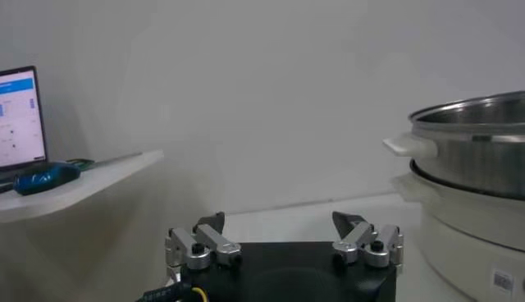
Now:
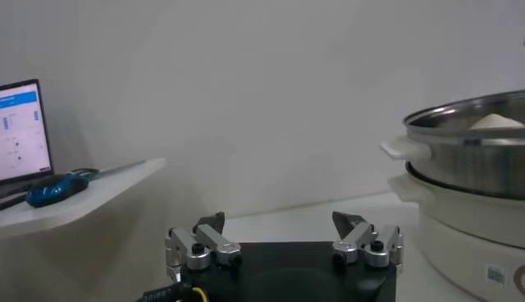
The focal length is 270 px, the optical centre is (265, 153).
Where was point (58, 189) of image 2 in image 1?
[47, 177]
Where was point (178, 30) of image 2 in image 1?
[179, 21]
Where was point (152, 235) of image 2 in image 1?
[147, 229]
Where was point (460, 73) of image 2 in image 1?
[468, 72]
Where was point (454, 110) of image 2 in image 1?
[464, 108]
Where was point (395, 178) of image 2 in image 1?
[398, 177]
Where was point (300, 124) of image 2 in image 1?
[301, 120]
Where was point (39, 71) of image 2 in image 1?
[38, 62]
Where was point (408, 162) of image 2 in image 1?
[413, 161]
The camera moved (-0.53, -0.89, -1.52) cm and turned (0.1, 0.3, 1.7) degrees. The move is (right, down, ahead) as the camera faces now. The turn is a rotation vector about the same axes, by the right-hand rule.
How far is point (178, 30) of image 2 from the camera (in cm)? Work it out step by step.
Match in image 1: (179, 21)
Lens distortion: small
Corrected for the turn = (179, 21) rotated by (-0.1, -0.3, -1.7) degrees = (174, 24)
Shift in y = 24 - 30 = -6 px, too small to triangulate
Depth by eye ≈ 65.3 cm
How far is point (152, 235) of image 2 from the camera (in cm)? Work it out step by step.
Match in image 1: (147, 229)
Lens distortion: small
Corrected for the turn = (147, 229) rotated by (-0.1, -0.3, -1.7) degrees = (148, 233)
Shift in x = 148 - 152 = -4 px, too small to triangulate
Depth by eye ≈ 77.7 cm
